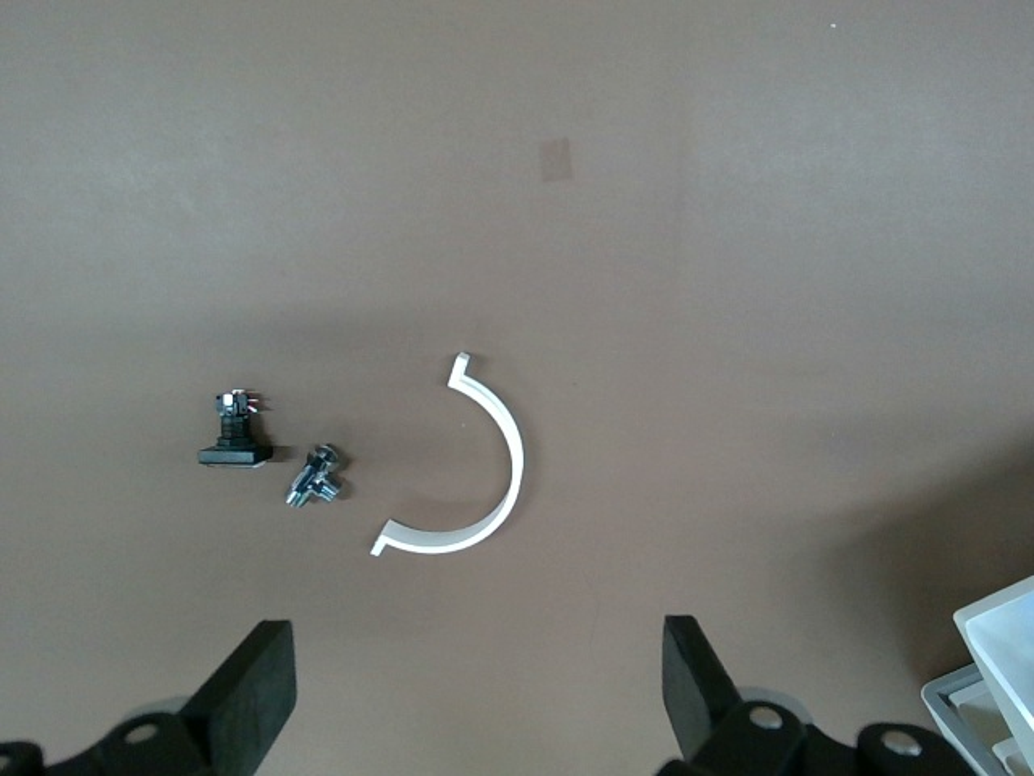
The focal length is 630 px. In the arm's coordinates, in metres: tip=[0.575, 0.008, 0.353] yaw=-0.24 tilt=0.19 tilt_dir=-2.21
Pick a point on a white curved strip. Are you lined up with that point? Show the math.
White curved strip: pixel (516, 466)
Going straight down, the gripper lands at: (541, 355)
Offset right in the picture: about -0.022 m
Offset up in the picture: about -0.092 m
Picture right, in the arm's axes = (cos(yaw), sin(yaw)) = (cos(-0.24), sin(-0.24)) = (0.971, -0.238)
Picture up, in the arm's axes = (-sin(yaw), cos(yaw)) = (0.238, 0.971)
Move = offset right * picture right + offset up * picture up = -0.022 * (0.971, -0.238) + (-0.092) * (0.238, 0.971) = (-0.043, -0.084) m
Goal = tip + move = (0.575, 0.008) + (-0.043, -0.084) = (0.532, -0.076) m
Length of the move = sqrt((-0.043)^2 + (-0.084)^2) = 0.094 m
Lined up (within 0.02 m)? 0.094 >= 0.02, so no
